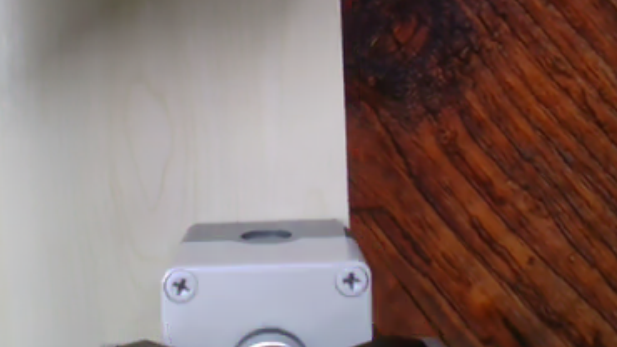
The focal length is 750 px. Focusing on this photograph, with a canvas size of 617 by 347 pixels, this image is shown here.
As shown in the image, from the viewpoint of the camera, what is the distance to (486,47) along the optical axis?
60.3 cm

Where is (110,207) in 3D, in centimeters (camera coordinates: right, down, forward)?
(-9.0, 1.6, 34.2)

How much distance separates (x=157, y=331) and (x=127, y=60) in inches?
4.91

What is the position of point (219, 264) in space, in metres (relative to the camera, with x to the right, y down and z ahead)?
(-0.032, 0.032, 0.267)

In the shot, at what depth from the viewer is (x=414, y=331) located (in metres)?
0.630

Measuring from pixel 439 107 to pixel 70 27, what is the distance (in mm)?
349

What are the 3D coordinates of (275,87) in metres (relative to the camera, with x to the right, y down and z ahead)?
(-0.015, -0.039, 0.338)

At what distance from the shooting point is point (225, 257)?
0.904 ft

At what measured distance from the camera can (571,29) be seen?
60.5cm

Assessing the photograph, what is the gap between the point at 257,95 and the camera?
1.109ft

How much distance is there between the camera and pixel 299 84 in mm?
338

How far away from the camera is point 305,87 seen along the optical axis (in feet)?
1.111

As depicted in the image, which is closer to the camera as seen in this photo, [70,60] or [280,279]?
[280,279]

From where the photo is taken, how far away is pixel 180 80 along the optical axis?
13.21 inches

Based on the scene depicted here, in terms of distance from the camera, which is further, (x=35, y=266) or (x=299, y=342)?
(x=35, y=266)

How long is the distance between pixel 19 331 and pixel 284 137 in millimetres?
151

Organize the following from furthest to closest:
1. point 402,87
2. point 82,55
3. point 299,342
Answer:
point 402,87
point 82,55
point 299,342

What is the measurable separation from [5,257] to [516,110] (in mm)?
416

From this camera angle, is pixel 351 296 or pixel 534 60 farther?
pixel 534 60

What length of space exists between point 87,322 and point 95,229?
44 mm

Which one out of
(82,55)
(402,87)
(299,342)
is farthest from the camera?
(402,87)

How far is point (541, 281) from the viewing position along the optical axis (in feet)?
2.067

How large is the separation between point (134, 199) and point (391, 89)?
31.0 cm
